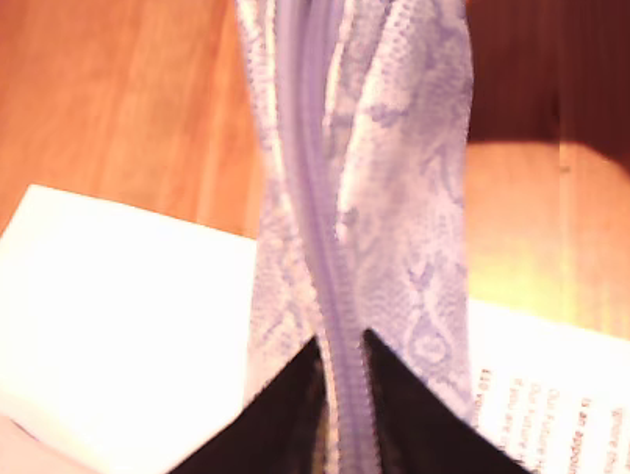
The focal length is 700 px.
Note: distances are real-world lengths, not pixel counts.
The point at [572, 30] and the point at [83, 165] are 16.2cm apart.
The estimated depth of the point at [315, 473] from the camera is 10.6cm.
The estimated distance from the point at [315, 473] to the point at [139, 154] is 15.1cm.
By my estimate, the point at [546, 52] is 21.5cm from the camera.
